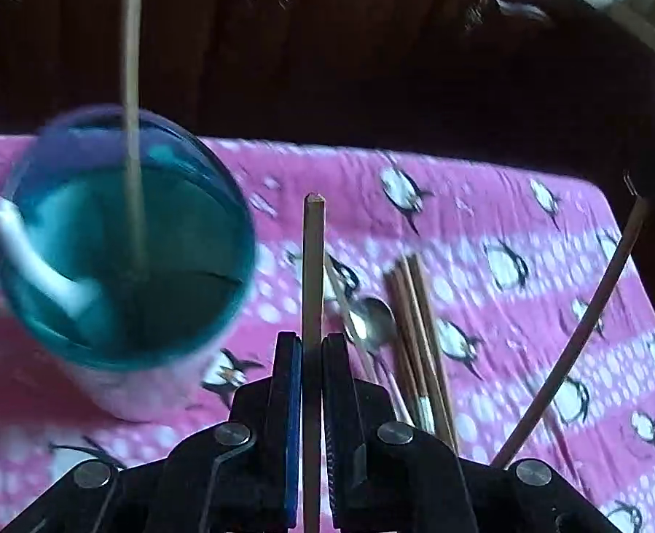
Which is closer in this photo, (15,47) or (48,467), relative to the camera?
(48,467)

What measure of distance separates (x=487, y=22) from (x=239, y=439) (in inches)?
37.44

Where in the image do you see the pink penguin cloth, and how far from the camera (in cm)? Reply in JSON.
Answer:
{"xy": [532, 217], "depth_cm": 44.7}

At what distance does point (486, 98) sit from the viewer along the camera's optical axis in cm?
95.9

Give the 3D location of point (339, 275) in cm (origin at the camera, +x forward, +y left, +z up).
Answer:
(35.7, -1.0, -0.8)

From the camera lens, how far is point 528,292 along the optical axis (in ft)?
1.371

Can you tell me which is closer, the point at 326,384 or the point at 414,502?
the point at 414,502

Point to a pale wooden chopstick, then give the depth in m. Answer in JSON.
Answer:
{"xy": [312, 261], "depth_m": 0.111}

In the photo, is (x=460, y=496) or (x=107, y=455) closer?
(x=460, y=496)

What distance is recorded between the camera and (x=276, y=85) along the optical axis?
79.5cm

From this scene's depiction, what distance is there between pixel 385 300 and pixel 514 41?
31.41 inches

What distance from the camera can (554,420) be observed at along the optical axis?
334 millimetres

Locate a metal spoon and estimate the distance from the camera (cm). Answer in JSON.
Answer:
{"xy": [377, 323], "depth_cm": 34.1}

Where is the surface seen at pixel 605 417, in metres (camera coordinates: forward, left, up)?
(0.349, -0.263, -0.145)

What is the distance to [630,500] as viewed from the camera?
302 millimetres

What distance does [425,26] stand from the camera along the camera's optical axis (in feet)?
2.522

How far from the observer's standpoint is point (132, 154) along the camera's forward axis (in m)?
0.203

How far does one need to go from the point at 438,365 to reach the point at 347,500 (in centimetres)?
27.5

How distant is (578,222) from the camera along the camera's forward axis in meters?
0.477

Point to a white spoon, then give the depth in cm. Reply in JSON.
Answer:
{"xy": [37, 265], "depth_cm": 17.2}

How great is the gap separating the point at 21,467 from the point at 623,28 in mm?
1225

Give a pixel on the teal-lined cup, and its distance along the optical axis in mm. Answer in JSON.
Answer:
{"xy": [124, 246], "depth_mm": 223}
